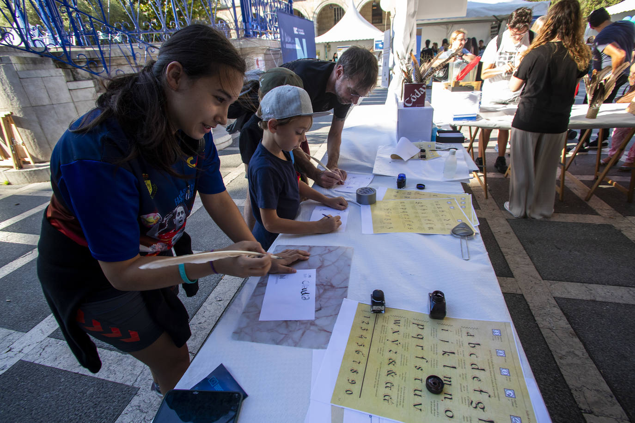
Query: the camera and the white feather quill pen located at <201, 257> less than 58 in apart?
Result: yep
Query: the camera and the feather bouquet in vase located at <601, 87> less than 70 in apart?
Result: nope
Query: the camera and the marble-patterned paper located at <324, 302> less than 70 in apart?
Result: yep
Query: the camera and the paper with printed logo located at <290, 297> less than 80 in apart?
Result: yep
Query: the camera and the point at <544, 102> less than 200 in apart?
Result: yep
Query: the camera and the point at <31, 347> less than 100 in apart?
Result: yep
